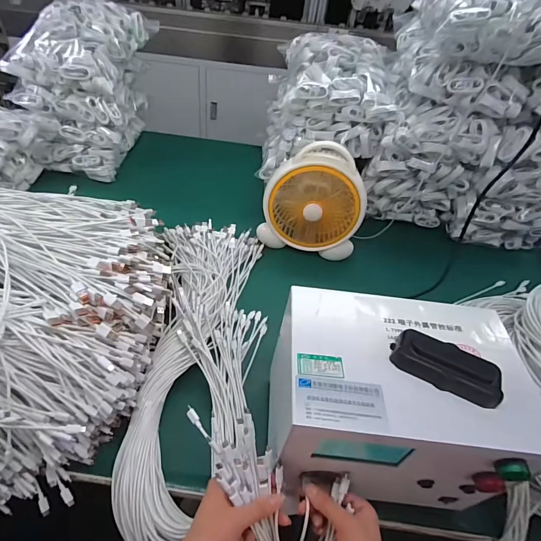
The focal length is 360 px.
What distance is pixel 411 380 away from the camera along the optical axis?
39.0 centimetres

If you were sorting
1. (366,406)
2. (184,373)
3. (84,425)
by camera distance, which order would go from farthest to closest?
(184,373) → (84,425) → (366,406)

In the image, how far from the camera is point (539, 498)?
484mm

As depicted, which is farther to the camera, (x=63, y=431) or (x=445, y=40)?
(x=445, y=40)

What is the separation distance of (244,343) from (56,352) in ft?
1.019

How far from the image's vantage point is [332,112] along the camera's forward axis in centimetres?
80.2

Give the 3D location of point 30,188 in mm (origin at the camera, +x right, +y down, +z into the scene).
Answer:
(-618, -210, 873)

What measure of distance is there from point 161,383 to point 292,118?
64.6 centimetres

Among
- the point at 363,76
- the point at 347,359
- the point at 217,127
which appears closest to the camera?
the point at 347,359

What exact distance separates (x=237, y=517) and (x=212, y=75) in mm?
2236

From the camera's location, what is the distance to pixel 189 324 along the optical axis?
58.5 cm

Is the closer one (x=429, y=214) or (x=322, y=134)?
(x=322, y=134)

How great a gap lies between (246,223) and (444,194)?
495 mm

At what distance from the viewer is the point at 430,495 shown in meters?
0.464

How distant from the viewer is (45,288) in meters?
0.484

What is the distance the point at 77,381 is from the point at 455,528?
0.549 m

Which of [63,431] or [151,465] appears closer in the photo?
[63,431]

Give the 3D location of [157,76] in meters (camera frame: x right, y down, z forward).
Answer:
(-0.659, -1.115, 2.048)

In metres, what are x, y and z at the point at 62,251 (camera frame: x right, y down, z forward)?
(-0.315, -0.027, 0.513)

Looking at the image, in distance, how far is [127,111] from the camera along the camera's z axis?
949mm

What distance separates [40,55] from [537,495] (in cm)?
117.6

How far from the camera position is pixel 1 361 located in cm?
40.3

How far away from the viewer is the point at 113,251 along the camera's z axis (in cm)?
53.1
